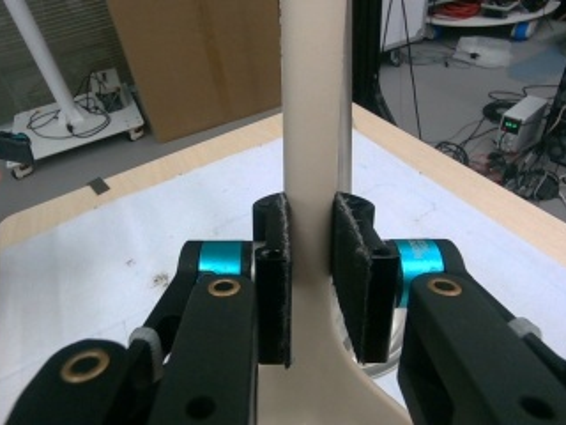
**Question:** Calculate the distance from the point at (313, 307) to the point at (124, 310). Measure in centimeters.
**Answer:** 32.6 cm

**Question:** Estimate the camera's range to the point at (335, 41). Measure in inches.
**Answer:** 3.5 in

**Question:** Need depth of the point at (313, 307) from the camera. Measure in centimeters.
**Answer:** 10.7 cm

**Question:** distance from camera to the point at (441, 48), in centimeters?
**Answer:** 242.3 cm

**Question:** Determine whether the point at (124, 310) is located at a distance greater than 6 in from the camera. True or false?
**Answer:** true

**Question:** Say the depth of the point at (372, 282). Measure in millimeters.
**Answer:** 75 mm

